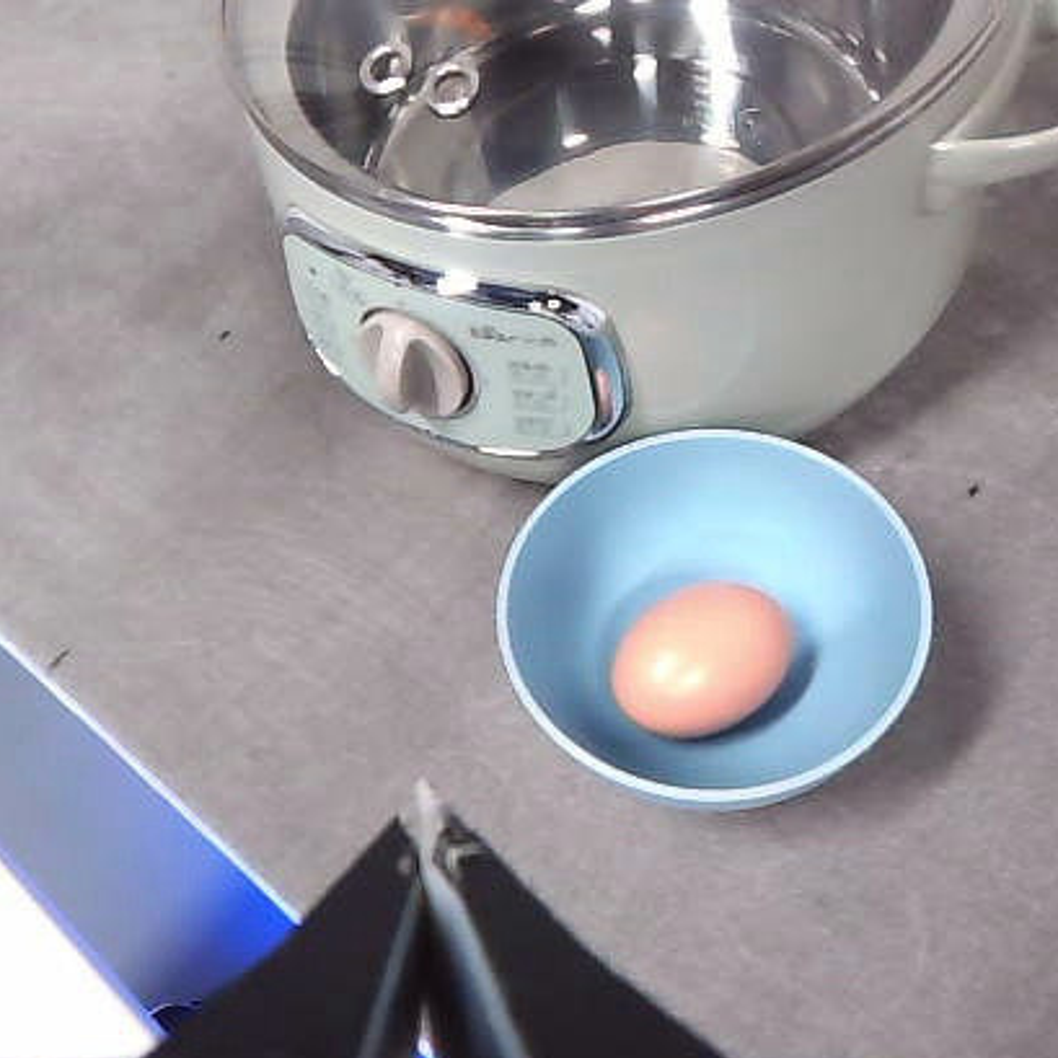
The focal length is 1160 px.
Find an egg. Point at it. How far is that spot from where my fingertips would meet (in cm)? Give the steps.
Where the fingertips would meet: at (428, 842), depth ≈ 13.4 cm
Egg: at (704, 658), depth ≈ 34.0 cm
Forward = object depth - fingertip depth = 34.0 - 13.4 = 20.6 cm
Right of the fingertips ≈ 8.0 cm
Down from the fingertips ≈ -1.4 cm
Straight-line distance = √(forward² + right² + down²) = √(20.6² + 8.0² + (-1.4)²) = 22.1 cm
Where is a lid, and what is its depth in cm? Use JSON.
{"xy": [516, 117], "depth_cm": 45.7}
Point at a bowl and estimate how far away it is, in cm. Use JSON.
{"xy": [676, 510], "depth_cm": 37.3}
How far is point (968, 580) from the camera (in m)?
0.380
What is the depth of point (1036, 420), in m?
0.402
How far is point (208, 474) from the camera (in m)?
0.458
